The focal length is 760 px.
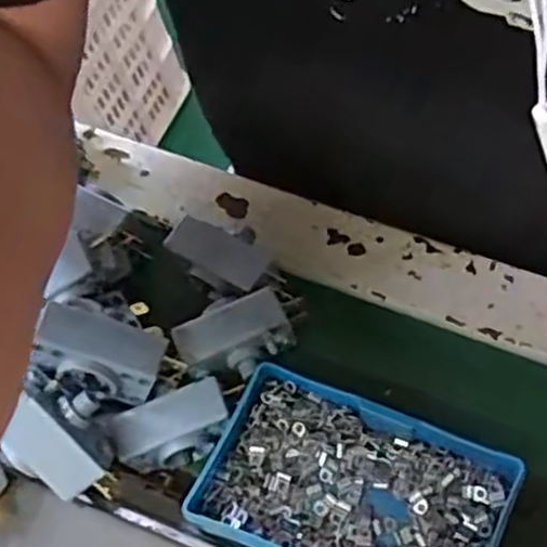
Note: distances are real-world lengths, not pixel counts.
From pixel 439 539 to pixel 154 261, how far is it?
0.182 meters

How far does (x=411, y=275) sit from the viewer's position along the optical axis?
1.126ft

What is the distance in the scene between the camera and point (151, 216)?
0.380 metres

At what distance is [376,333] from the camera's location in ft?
1.162

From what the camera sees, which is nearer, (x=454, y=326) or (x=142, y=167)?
(x=454, y=326)

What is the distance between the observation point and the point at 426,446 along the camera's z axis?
0.299 meters

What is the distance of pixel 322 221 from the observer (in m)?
0.364

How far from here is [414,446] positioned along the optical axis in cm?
30.0

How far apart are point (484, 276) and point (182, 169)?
0.156 meters

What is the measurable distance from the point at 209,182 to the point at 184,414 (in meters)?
0.123

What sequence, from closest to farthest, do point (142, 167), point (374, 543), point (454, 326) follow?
1. point (374, 543)
2. point (454, 326)
3. point (142, 167)

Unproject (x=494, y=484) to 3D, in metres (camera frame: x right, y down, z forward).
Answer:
(0.088, 0.085, 0.290)

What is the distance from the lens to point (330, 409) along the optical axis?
0.310 metres

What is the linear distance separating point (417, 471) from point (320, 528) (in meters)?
0.045

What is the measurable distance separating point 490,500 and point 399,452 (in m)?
0.041

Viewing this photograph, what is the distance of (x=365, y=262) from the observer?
349 mm

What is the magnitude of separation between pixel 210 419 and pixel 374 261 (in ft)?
0.346

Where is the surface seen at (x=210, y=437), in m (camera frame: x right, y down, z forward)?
(-0.026, 0.068, 0.315)

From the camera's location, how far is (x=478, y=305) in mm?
331

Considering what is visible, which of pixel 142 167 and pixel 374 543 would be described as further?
pixel 142 167

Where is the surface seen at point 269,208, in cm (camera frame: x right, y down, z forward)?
(-0.1, -3.0, 36.9)

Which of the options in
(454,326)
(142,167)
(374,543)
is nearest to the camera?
(374,543)
